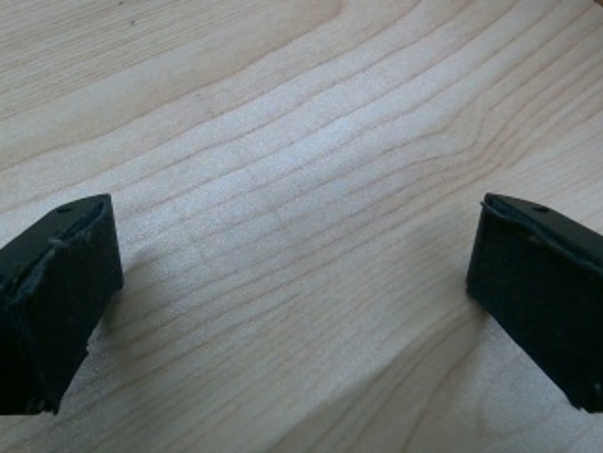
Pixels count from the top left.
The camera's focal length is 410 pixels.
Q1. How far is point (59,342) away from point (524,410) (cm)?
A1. 9.4 centimetres.

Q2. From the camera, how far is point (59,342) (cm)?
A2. 6.2 centimetres.

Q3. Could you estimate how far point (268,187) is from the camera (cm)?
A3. 10.9 centimetres.

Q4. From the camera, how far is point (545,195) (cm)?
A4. 11.5 centimetres.

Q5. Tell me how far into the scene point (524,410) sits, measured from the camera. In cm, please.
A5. 9.2 centimetres.

